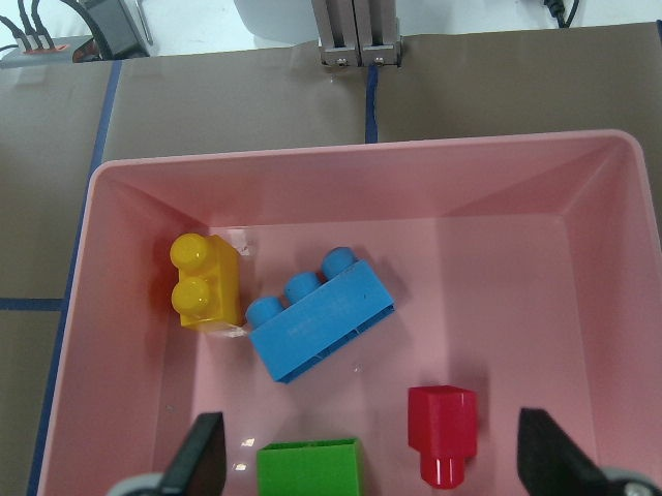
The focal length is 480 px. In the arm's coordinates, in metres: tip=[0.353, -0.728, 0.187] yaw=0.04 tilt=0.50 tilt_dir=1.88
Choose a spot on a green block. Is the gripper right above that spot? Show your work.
Green block: pixel (313, 467)
Where the gripper would land: (391, 426)
Gap right in the picture ≈ -0.049 m
Gap up in the picture ≈ -0.024 m
Picture right, in the arm's axes = (cos(yaw), sin(yaw)) = (cos(0.04), sin(0.04)) = (0.999, 0.040)
Picture up, in the arm's axes = (-sin(yaw), cos(yaw)) = (-0.040, 0.999)
Move = gap right × picture right + gap up × picture up = -0.049 × (0.999, 0.040) + (-0.024) × (-0.040, 0.999) = (-0.048, -0.026) m
Goal = tip + move = (0.353, -0.728) + (-0.048, -0.026) = (0.305, -0.754) m
Length of the move = √((-0.048)² + (-0.026)²) = 0.055 m
Lined up (within 0.02 m)? 0.055 ≥ 0.02, so no
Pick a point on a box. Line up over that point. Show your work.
Box: pixel (511, 247)
Where the gripper would land: (391, 426)
Gap right in the picture ≈ 0.094 m
Gap up in the picture ≈ 0.121 m
Picture right, in the arm's axes = (cos(yaw), sin(yaw)) = (cos(0.04), sin(0.04)) = (0.999, 0.040)
Picture up, in the arm's axes = (-sin(yaw), cos(yaw)) = (-0.040, 0.999)
Move = gap right × picture right + gap up × picture up = 0.094 × (0.999, 0.040) + 0.121 × (-0.040, 0.999) = (0.089, 0.125) m
Goal = tip + move = (0.353, -0.728) + (0.089, 0.125) = (0.442, -0.603) m
Length of the move = √(0.089² + 0.125²) = 0.153 m
Lined up before moving (within 0.02 m)? 0.153 ≥ 0.02, so no
